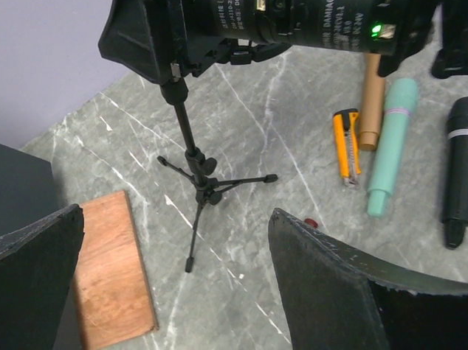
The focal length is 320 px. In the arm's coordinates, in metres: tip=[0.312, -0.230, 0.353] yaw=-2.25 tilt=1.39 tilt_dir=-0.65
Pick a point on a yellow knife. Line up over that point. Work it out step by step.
Yellow knife: pixel (347, 144)
Going straight down, the gripper lands at: (219, 302)
Error right in the picture ≈ 0.209 m
Error up in the picture ≈ 0.228 m
Picture right, in the arm's axes = (cos(yaw), sin(yaw)) = (cos(-2.25), sin(-2.25)) = (-0.628, -0.778)
Picture up, in the arm's axes = (-sin(yaw), cos(yaw)) = (0.778, -0.628)
Move = error right · picture right + error up · picture up = 0.209 · (-0.628, -0.778) + 0.228 · (0.778, -0.628) = (0.046, -0.306) m
New position = tip + move = (0.312, -0.230) + (0.046, -0.306) = (0.358, -0.536) m
Length of the move = √(0.046² + (-0.306)²) = 0.309 m
Lined up before the move (within 0.02 m)? 0.309 ≥ 0.02, so no
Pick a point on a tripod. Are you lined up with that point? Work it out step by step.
Tripod: pixel (195, 162)
Going straight down, the gripper lands at: (219, 302)
Error right in the picture ≈ -0.012 m
Error up in the picture ≈ 0.129 m
Picture right, in the arm's axes = (cos(yaw), sin(yaw)) = (cos(-2.25), sin(-2.25)) = (-0.628, -0.778)
Picture up, in the arm's axes = (-sin(yaw), cos(yaw)) = (0.778, -0.628)
Move = error right · picture right + error up · picture up = -0.012 · (-0.628, -0.778) + 0.129 · (0.778, -0.628) = (0.108, -0.072) m
New position = tip + move = (0.312, -0.230) + (0.108, -0.072) = (0.420, -0.302) m
Length of the move = √(0.108² + (-0.072)²) = 0.130 m
Lined up (within 0.02 m)? 0.130 ≥ 0.02, so no
